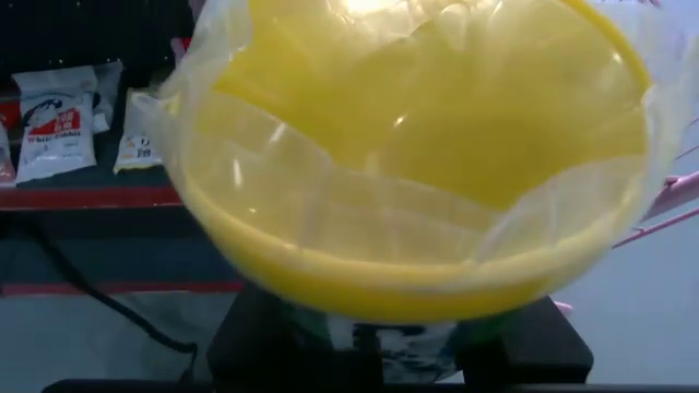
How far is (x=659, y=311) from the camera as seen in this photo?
3.611 feet

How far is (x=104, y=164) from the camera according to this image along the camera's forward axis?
65.6 cm

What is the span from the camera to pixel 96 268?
39.15 inches

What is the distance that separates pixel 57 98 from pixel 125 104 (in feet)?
0.358

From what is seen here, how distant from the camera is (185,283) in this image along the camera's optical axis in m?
0.985

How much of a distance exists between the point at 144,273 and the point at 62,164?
0.443m

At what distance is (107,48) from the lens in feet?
2.394

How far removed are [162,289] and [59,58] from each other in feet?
2.032

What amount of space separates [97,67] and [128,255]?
0.521 meters

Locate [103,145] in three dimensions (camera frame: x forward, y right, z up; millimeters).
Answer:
(675, -463, 94)

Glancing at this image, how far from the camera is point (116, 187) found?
639mm

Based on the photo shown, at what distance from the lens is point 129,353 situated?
3.062 feet

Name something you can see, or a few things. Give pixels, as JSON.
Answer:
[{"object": "yellow lid", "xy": [415, 142]}]

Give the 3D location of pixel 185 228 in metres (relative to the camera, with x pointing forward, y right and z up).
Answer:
(1.032, -0.470, -0.096)

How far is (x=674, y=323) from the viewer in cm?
109.2

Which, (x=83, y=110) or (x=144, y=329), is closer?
(x=83, y=110)

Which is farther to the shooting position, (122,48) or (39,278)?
(39,278)
